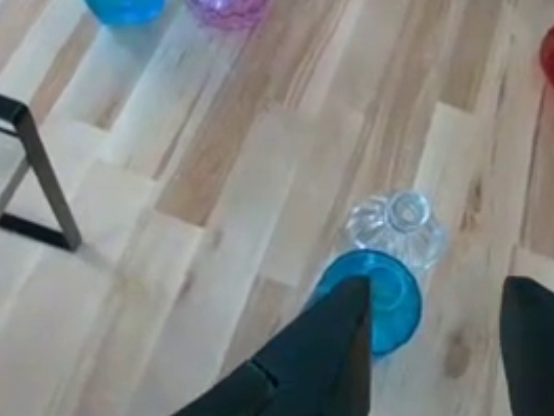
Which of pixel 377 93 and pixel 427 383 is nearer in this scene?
pixel 427 383

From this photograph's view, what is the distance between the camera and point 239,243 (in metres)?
0.488

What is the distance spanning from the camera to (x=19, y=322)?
0.454 meters

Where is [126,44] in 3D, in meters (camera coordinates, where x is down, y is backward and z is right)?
(-0.126, -0.540, -0.113)

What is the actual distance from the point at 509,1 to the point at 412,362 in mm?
357

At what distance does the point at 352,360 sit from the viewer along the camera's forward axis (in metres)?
0.077

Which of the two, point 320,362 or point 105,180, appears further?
point 105,180

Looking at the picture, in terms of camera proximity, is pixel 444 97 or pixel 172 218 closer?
pixel 172 218

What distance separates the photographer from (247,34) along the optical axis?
558 mm

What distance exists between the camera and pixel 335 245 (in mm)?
495

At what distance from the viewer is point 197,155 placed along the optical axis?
511 millimetres

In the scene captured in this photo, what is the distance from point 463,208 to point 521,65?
0.160 meters

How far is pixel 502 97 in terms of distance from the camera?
0.565m

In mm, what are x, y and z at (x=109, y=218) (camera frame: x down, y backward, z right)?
(7, -486, -111)

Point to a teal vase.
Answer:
(379, 306)

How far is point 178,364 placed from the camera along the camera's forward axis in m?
0.453

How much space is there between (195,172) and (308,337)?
0.431m

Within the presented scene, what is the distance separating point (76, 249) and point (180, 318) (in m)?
0.083
